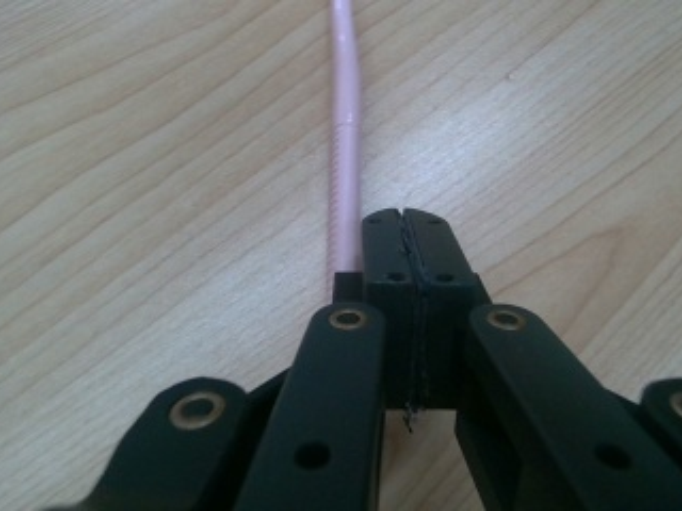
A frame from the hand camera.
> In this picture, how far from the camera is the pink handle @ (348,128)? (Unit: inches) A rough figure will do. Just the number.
5
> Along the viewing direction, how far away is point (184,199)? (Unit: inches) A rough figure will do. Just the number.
5
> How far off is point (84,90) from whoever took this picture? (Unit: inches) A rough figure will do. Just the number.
5
